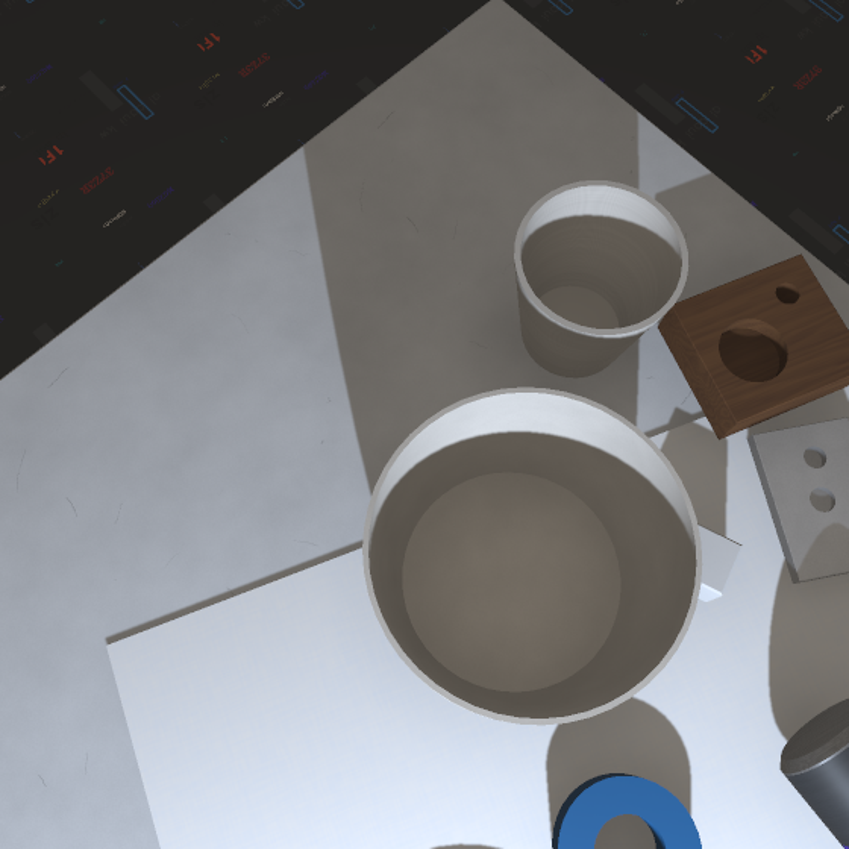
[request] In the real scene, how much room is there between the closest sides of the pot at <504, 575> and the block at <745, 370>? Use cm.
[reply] 6.9
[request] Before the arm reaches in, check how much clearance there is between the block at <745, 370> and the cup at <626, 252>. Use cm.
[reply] 1.4
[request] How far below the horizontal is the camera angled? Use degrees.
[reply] 72
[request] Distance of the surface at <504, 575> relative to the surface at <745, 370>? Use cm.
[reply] 16.6
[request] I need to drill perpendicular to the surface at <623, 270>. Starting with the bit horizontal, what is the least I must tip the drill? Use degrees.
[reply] 8
